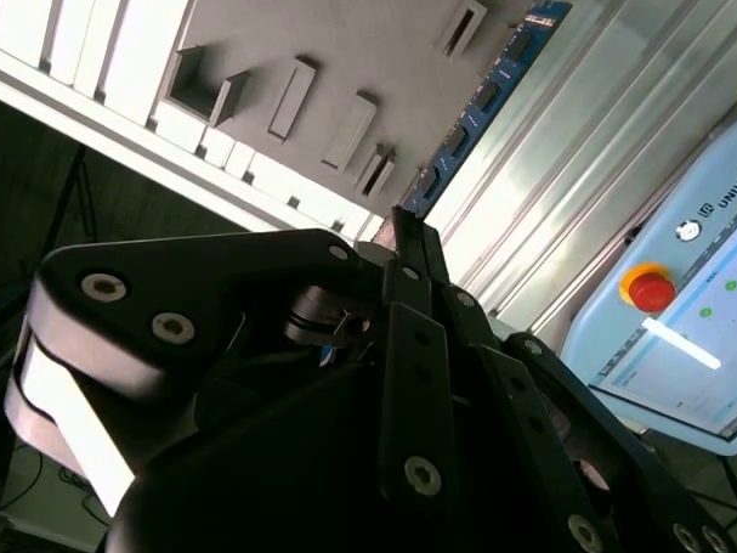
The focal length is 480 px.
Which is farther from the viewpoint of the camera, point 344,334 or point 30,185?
point 30,185

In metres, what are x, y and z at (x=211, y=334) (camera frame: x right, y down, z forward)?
(-0.024, 0.009, 0.074)

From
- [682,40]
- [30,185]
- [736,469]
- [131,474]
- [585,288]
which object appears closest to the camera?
[131,474]

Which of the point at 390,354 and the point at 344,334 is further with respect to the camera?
the point at 344,334

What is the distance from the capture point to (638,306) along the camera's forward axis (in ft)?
1.161

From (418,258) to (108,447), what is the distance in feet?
0.307

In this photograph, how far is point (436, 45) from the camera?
318mm

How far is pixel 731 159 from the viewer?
12.41 inches

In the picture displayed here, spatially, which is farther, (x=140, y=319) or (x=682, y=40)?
(x=682, y=40)

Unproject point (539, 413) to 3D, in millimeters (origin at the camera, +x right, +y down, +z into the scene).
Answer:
(32, 26, 89)

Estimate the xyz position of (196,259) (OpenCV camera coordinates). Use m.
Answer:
(-0.031, -0.003, 0.087)

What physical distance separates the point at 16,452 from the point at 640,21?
1.977 meters

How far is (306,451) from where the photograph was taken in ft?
0.221

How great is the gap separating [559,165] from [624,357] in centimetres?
17.5

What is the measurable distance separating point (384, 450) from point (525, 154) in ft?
1.086

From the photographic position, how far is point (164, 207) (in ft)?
4.165

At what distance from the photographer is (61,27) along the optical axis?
0.330 m

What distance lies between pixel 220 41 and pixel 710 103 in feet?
1.127

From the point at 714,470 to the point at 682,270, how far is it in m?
1.789

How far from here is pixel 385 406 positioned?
2.91 inches

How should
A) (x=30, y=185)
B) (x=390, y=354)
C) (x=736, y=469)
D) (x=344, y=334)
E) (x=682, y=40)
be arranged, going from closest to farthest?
(x=390, y=354) < (x=344, y=334) < (x=682, y=40) < (x=30, y=185) < (x=736, y=469)

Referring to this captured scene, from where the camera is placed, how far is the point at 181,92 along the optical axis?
1.054 ft

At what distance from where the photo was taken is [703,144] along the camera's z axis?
34.5 cm
